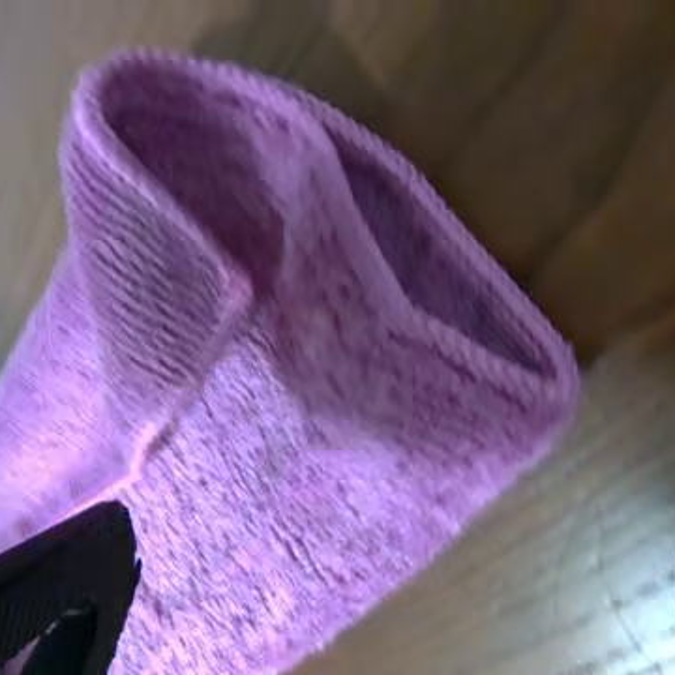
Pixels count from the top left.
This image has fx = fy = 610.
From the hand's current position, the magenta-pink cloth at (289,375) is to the left.
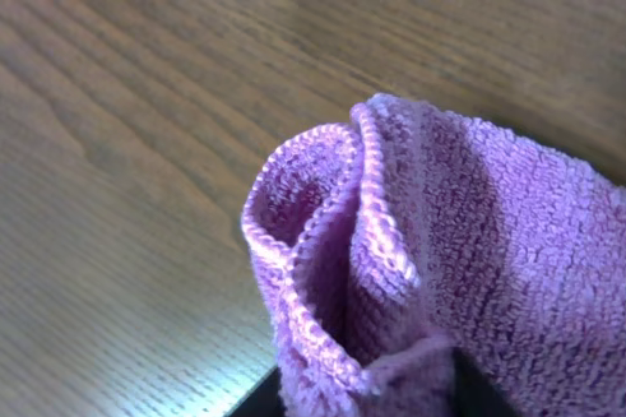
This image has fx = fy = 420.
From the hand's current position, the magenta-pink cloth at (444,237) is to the right.
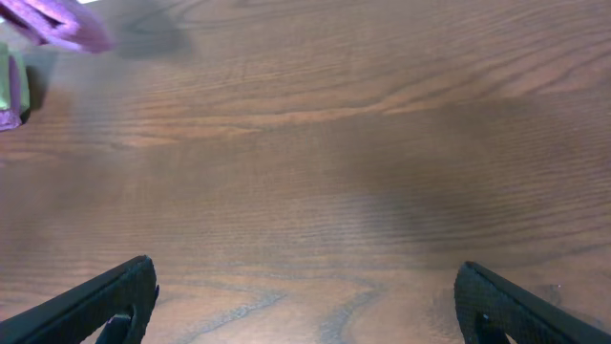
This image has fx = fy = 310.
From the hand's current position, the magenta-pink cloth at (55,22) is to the left.
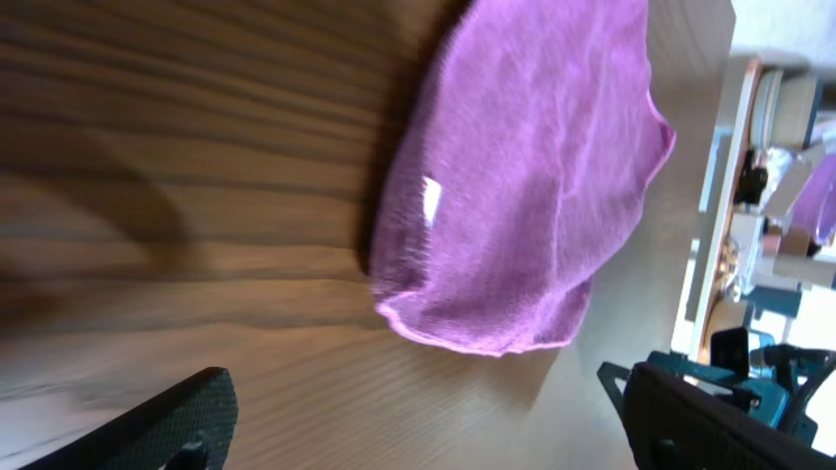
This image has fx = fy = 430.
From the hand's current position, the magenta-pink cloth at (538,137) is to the right.
